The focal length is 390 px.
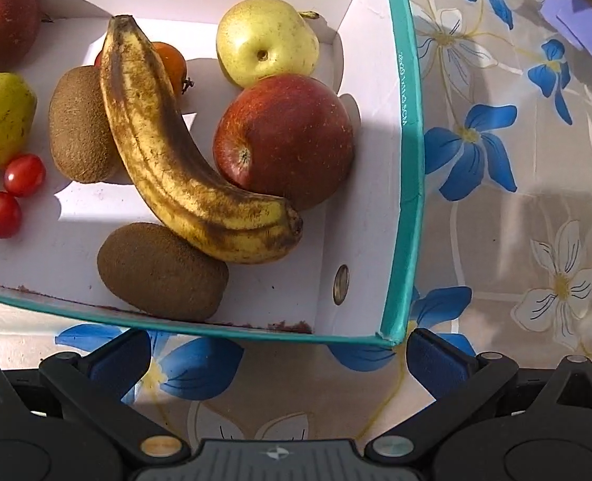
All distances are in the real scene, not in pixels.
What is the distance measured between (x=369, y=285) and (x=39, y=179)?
18.8 cm

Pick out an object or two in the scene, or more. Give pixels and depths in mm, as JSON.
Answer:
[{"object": "spotted banana", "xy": [168, 146], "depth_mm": 172}, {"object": "yellow apple", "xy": [267, 41], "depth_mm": 190}, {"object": "teal-rimmed white box", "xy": [410, 146], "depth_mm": 135}]

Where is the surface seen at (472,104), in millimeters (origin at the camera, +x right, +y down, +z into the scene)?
(140, -106, 274)

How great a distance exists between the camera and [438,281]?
23.8cm

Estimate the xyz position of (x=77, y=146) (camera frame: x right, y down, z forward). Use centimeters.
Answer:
(-11.3, -4.9, 17.7)

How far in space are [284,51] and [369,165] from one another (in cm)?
8.0

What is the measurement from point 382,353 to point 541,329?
5.36 inches

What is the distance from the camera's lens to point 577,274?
0.873 feet

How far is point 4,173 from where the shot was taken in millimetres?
179

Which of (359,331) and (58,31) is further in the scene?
(58,31)

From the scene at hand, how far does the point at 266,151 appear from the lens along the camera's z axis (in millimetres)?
174

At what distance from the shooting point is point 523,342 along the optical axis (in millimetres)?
243

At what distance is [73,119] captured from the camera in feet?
0.58

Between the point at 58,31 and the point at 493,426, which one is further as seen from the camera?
the point at 58,31

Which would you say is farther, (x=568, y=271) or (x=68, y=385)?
(x=568, y=271)

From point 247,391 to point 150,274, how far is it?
84 millimetres

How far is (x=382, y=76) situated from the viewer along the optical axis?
0.543ft

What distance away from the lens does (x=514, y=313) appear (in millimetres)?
246
